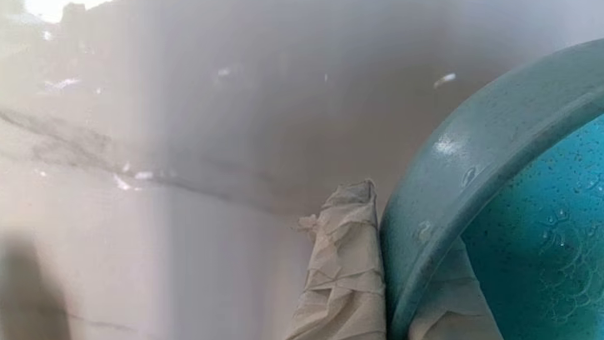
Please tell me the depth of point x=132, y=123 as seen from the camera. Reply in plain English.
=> In camera coordinates, point x=132, y=123 has a depth of 33.4cm.
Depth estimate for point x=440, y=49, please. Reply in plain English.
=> The depth of point x=440, y=49 is 33.4cm.
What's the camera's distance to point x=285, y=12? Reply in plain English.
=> The depth of point x=285, y=12 is 31.9cm.
